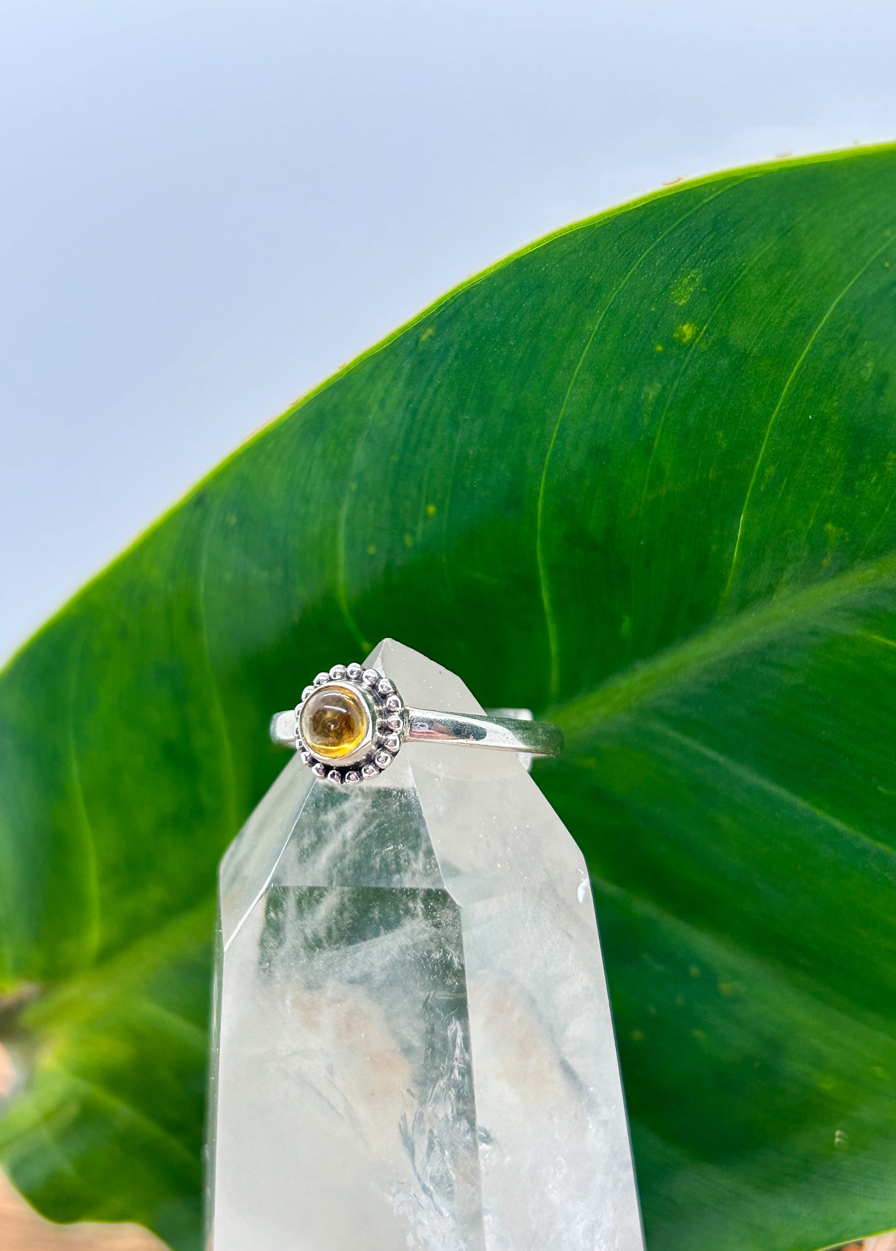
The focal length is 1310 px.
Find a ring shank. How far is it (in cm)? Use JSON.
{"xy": [458, 731], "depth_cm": 8.9}
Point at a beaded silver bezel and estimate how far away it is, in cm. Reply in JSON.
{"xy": [378, 729], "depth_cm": 8.8}
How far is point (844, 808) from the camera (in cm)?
9.9
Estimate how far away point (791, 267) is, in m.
0.097
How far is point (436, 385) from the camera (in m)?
0.104
